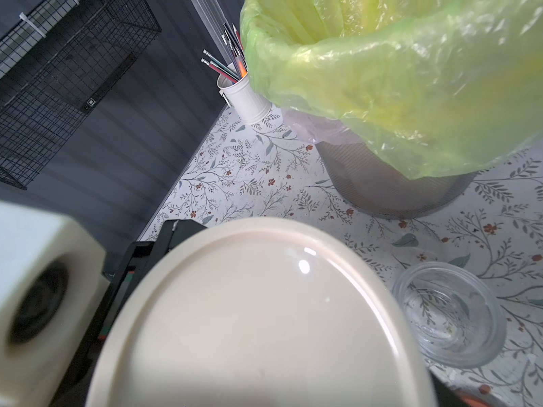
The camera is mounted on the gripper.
more remote of pixel (430,239) and pixel (360,58) = pixel (430,239)
pixel (22,44) distance from viewpoint = 14.9 inches
camera range to pixel (5,133) = 15.4 inches
pixel (395,75) range from camera = 5.2 inches
pixel (360,58) distance from pixel (27,200) = 25.8 inches
lens-to-pixel (418,147) distance = 6.6 inches
